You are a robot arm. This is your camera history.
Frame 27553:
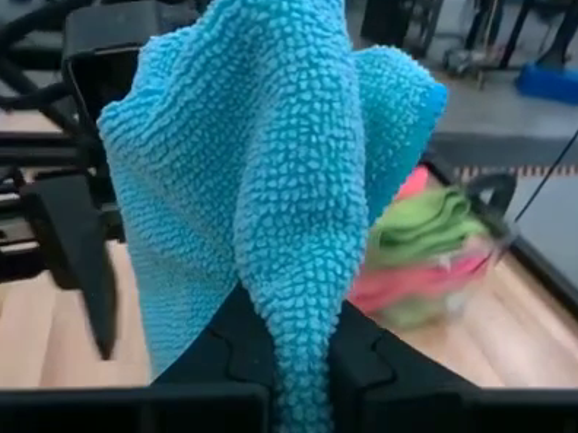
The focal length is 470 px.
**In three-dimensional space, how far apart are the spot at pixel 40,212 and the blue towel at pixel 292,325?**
15.7 centimeters

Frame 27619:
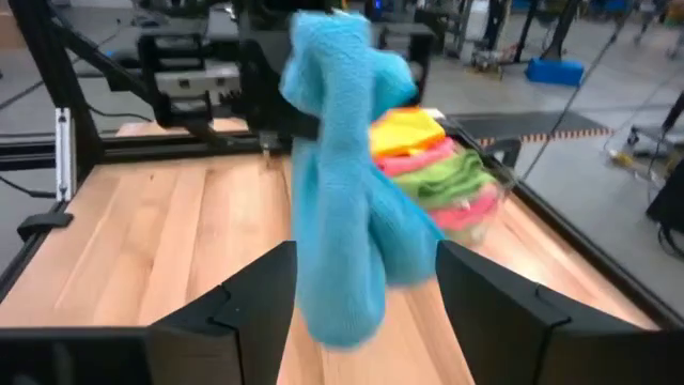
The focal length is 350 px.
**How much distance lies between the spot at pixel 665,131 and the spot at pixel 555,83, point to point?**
160.3 centimeters

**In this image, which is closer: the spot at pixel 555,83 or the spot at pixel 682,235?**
The spot at pixel 682,235

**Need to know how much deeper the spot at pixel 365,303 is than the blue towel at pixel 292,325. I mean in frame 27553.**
36.3 centimeters

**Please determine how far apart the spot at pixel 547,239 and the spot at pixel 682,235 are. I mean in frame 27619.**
229.9 centimeters

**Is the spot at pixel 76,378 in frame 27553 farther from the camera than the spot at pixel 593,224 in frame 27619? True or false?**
False

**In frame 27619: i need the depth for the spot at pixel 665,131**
302.2 centimeters

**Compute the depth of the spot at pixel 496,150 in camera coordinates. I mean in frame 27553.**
338.2 centimeters

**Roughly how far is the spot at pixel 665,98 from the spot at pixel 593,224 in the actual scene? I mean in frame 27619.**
325.7 centimeters

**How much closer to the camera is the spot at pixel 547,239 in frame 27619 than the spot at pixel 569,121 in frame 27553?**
360.8 centimeters

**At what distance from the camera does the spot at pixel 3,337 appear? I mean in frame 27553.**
38.6 centimeters

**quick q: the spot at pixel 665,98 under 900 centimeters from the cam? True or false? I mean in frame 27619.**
True

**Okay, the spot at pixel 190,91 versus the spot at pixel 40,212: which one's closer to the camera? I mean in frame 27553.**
The spot at pixel 190,91

